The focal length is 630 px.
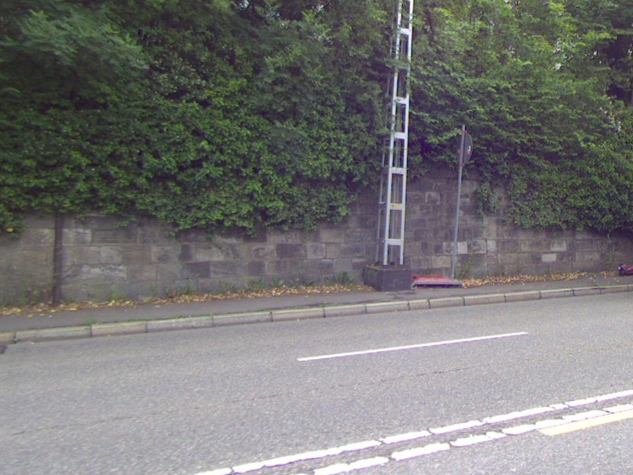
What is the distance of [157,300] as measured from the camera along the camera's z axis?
34.5 feet

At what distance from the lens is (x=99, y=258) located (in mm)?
10503

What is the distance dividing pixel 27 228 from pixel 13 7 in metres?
3.00

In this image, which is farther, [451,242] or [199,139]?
[451,242]

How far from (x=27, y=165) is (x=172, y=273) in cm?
256

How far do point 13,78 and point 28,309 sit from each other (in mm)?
3124

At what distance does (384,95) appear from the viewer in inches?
463

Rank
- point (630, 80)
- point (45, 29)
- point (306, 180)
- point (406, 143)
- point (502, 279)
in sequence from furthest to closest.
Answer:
point (630, 80) > point (406, 143) > point (502, 279) > point (306, 180) > point (45, 29)

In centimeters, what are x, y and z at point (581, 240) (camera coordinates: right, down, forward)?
(635, 9, 1445)

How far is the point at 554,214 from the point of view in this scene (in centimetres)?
1386

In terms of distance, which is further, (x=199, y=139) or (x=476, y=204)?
(x=476, y=204)

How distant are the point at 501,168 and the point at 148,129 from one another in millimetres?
7119

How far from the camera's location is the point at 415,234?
12.6 metres

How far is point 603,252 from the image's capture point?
1465 centimetres

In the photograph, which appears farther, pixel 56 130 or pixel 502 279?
pixel 502 279

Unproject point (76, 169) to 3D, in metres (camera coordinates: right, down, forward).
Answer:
(-3.49, -0.99, 10.14)

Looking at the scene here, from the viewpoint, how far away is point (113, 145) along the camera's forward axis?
10187 millimetres

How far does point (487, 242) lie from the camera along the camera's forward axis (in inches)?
523

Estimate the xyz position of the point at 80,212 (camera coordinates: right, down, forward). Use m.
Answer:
(-3.52, -0.39, 10.43)

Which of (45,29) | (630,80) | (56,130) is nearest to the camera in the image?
(45,29)

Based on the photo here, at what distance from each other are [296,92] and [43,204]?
4.15 metres

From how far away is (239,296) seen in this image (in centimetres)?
1081

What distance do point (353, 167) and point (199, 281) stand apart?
3.25 metres
